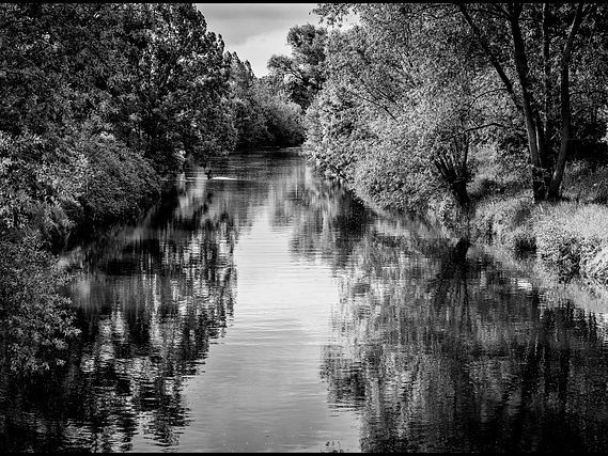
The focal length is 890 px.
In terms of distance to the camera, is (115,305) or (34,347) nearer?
(34,347)

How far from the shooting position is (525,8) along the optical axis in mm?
31009

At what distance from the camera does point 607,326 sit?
19.4m

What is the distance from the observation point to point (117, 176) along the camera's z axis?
1744 inches

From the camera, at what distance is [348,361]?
17093 millimetres

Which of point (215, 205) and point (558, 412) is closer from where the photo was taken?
point (558, 412)

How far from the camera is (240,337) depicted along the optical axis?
62.9 feet

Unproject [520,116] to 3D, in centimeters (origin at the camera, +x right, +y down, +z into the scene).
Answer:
(795, -407, 3284)

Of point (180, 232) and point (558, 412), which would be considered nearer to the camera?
point (558, 412)

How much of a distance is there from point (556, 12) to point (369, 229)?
511 inches

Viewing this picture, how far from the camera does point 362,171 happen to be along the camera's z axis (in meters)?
43.9

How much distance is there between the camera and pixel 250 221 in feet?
140

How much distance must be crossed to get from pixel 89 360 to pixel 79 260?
43.6ft

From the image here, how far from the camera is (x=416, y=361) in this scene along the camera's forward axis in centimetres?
1714

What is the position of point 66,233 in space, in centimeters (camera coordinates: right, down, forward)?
(-956, 22, 3583)

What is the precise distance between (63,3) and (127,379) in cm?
654

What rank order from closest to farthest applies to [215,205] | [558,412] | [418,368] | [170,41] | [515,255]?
[558,412], [418,368], [515,255], [215,205], [170,41]

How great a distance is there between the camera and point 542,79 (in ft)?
99.3

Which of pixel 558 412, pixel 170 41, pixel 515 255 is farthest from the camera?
pixel 170 41

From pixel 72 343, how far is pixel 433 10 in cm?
1767

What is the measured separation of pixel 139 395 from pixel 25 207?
3.64m

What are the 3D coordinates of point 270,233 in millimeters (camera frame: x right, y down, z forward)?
(-1426, 230, 38389)

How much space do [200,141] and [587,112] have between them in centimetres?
3591
